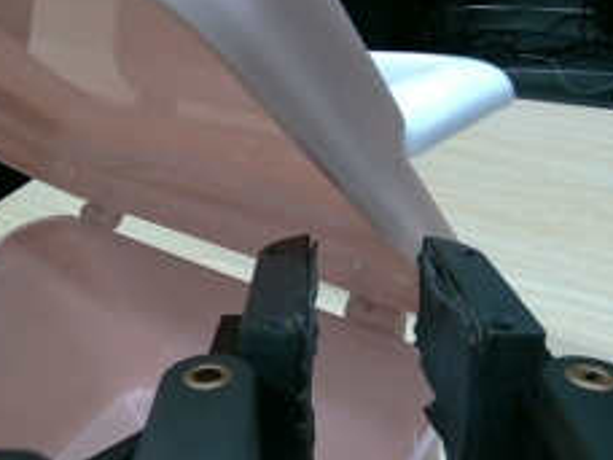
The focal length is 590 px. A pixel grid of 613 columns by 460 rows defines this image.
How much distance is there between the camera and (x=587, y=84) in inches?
72.17

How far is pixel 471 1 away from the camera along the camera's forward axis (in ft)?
7.494

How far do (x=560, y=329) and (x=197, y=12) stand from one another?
317 mm

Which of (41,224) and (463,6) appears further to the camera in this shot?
(463,6)

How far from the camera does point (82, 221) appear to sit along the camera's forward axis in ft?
0.887

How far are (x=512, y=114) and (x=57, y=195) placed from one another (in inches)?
16.93

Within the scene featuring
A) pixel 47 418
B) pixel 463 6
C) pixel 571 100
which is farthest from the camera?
pixel 463 6

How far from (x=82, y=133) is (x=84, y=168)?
0.019 metres

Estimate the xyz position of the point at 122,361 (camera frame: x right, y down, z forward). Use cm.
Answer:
(-10.0, 7.2, 31.9)

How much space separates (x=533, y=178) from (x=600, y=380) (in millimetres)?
411

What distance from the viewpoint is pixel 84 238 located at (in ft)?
0.908

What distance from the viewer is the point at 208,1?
0.233 feet

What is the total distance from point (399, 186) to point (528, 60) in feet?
7.073

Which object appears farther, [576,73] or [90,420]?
[576,73]

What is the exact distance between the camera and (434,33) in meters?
1.937

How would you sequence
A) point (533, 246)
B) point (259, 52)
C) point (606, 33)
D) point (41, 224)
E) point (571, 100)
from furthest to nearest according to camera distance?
point (606, 33) → point (571, 100) → point (533, 246) → point (41, 224) → point (259, 52)

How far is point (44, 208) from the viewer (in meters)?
0.543

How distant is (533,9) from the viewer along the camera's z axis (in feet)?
7.097

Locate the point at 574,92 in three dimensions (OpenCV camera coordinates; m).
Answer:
(0.832, -0.425, 1.810)

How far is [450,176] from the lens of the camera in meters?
0.470

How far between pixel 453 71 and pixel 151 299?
0.610ft

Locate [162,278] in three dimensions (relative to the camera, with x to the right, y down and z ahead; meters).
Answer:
(-0.064, 0.022, 0.260)

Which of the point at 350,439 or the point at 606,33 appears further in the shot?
the point at 606,33
